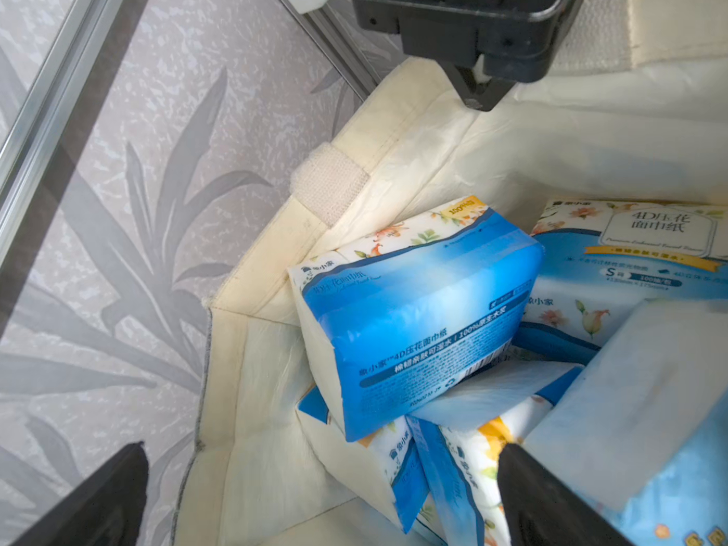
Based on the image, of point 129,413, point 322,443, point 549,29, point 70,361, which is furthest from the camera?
point 129,413

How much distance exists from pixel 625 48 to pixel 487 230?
9.8 cm

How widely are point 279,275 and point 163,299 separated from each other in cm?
25.1

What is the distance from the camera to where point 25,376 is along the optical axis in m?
0.284

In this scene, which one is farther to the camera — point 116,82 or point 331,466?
point 116,82

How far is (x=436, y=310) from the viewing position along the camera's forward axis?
0.183 meters

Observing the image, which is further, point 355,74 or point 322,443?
point 355,74

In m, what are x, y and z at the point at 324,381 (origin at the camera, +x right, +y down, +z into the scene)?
(-0.022, 0.055, 0.190)

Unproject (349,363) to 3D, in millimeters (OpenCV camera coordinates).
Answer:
(-8, 39, 165)

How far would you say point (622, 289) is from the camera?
199mm

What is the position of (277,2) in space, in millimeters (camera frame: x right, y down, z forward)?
(-123, -356, 471)

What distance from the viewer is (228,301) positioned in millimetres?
195

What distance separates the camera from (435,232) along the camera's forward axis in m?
0.214

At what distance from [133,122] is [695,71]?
0.420 meters

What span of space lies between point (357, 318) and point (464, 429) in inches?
2.75

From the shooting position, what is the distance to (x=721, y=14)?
0.382ft

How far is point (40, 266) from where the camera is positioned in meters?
0.288

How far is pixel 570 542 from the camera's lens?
73 millimetres

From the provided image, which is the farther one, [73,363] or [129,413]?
[129,413]

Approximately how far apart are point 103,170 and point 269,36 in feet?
0.941

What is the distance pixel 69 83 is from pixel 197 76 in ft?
0.494

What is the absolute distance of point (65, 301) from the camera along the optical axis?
30.4cm

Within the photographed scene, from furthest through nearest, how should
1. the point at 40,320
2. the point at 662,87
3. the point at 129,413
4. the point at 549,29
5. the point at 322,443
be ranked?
the point at 129,413, the point at 40,320, the point at 322,443, the point at 662,87, the point at 549,29
